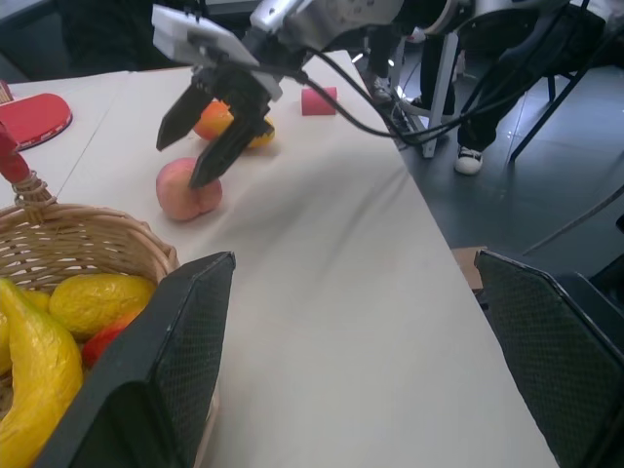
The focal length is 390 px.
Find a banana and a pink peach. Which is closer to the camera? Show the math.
Banana: pixel (44, 350), depth ≈ 22.2 cm
Pink peach: pixel (182, 204), depth ≈ 35.2 cm
Compare the depths: 22.2 < 35.2
Closer: banana
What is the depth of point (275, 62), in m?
0.310
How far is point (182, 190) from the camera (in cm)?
34.4
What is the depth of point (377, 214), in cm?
38.2
